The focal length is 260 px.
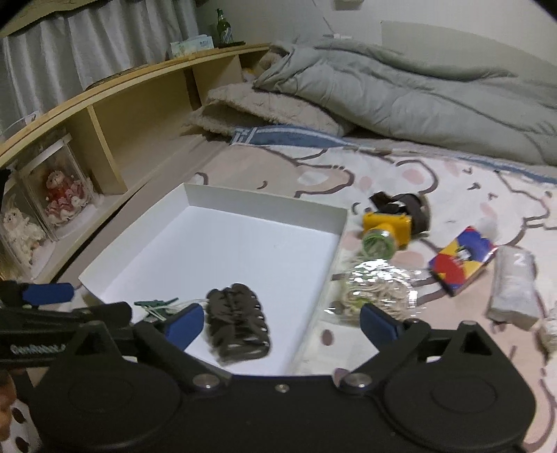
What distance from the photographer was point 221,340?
0.250m

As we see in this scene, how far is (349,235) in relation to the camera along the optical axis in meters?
0.400

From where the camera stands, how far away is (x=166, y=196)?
447 millimetres

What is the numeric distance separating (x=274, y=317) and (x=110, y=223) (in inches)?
19.64

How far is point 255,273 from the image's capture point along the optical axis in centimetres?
35.3

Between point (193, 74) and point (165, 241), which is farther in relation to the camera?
point (193, 74)

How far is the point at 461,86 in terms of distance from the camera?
0.613 m

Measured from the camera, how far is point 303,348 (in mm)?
253

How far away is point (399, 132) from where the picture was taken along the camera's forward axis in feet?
2.148

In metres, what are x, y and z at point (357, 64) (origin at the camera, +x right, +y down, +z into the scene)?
(0.246, -0.598, 0.698)

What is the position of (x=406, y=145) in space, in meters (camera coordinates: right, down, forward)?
(0.351, -0.280, 0.652)

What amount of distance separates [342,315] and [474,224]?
0.978ft

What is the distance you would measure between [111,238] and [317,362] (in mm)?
497

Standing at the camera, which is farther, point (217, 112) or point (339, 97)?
point (217, 112)

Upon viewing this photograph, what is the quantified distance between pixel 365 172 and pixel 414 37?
89.3cm

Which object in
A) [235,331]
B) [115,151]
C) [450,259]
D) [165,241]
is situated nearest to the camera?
[235,331]

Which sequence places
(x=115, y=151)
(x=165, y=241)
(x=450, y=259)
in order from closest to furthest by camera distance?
(x=450, y=259)
(x=165, y=241)
(x=115, y=151)

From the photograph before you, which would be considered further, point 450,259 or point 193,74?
point 193,74

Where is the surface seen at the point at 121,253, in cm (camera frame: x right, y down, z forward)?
(-27.0, 1.9, 37.1)

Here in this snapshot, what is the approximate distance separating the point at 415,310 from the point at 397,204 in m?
0.166

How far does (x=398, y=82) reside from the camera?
672mm

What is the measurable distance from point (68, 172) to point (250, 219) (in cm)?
51.5

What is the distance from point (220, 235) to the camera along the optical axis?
1.379 feet
